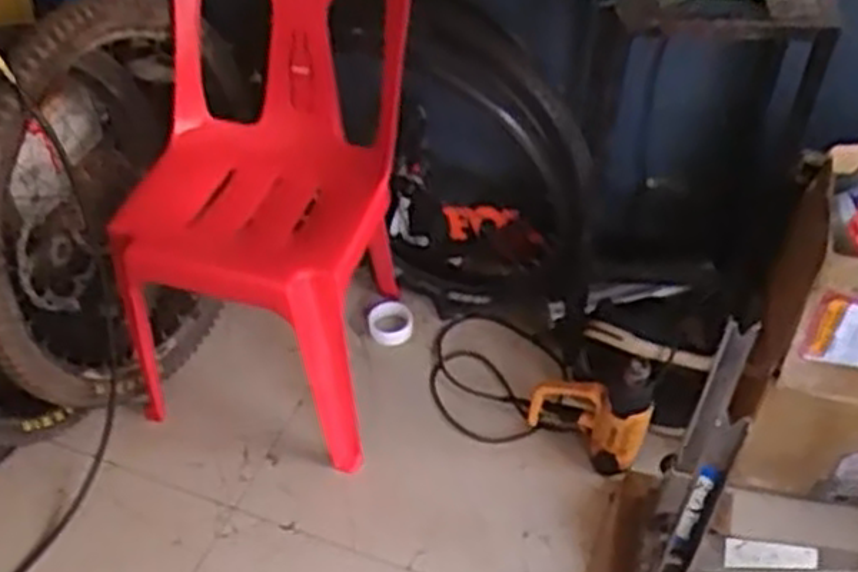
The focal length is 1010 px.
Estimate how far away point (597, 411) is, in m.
1.644
